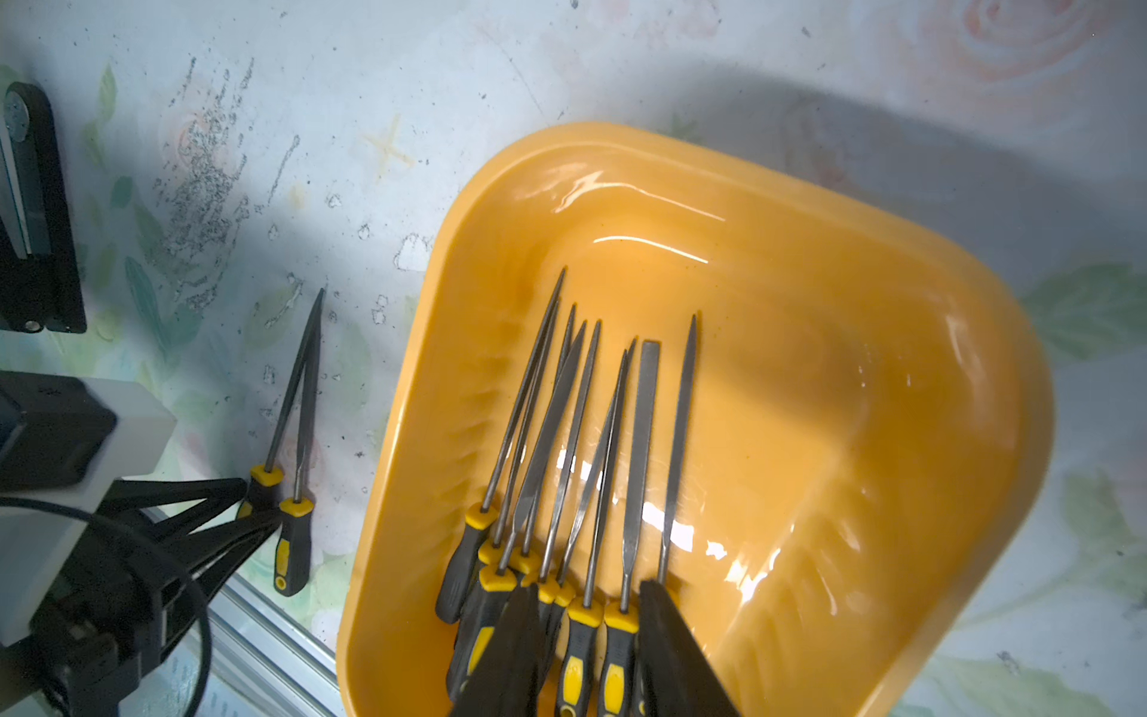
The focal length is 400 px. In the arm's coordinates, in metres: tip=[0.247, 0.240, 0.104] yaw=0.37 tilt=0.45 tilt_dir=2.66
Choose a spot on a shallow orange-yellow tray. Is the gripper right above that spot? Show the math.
Shallow orange-yellow tray: at (870, 429)
Where the gripper would land: (642, 466)
Offset right in the image ~ 0.085 m
Offset up in the image ~ 0.023 m
Image right, in the arm's axes = (cos(yaw), sin(yaw)) = (cos(0.37), sin(0.37)) = (0.932, 0.362)
Image up, in the arm's axes = (-sin(yaw), cos(yaw)) = (-0.362, 0.932)
Move = offset right * image right + offset up * image up = 0.085 * (0.932, 0.362) + 0.023 * (-0.362, 0.932) = (0.071, 0.052) m
New position = tip + move = (0.247, 0.240) + (0.071, 0.052) = (0.318, 0.292) m
Distance to move = sqrt(0.071**2 + 0.052**2) = 0.088 m
Lined up (within 0.02 m)? 0.088 >= 0.02, so no
